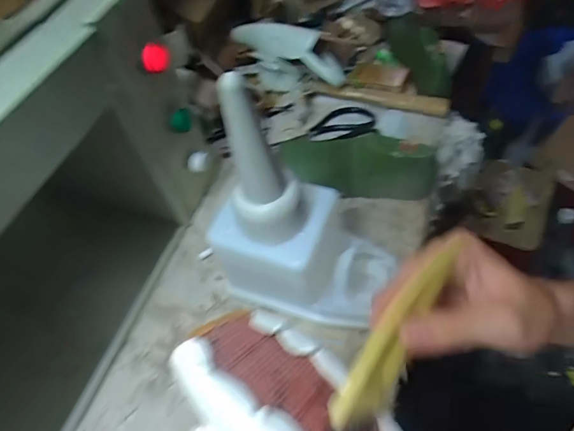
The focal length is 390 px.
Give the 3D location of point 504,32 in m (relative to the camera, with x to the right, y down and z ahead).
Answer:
(0.394, -0.331, 0.701)

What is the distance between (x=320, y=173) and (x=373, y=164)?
0.074 m

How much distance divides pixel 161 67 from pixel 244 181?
0.515 ft

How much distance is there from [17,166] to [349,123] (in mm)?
425

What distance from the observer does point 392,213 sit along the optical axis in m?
0.495

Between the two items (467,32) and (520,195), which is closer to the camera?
(467,32)

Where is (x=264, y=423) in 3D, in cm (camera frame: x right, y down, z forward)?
(-1.1, 10.3, 19.1)

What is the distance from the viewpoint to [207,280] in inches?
18.96

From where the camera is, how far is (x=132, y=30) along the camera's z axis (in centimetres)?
36.6

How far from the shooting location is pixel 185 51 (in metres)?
0.598

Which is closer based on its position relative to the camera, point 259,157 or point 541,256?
point 259,157

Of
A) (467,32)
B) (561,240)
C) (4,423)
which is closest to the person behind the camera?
(4,423)

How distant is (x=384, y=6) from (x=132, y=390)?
2.342ft

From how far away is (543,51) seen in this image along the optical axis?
1.402 metres

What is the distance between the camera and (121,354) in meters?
0.442

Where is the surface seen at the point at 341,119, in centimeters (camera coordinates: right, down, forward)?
(8.4, -14.8, 59.7)

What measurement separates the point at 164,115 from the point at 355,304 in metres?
0.290

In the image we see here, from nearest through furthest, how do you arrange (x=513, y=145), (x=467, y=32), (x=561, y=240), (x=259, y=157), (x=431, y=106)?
(x=259, y=157) < (x=431, y=106) < (x=467, y=32) < (x=561, y=240) < (x=513, y=145)

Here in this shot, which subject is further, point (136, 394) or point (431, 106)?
point (431, 106)

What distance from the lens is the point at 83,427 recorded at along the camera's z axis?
0.399 m

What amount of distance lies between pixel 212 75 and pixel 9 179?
362 mm

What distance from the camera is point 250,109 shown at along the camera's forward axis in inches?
11.41

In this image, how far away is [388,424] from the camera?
23.0 centimetres
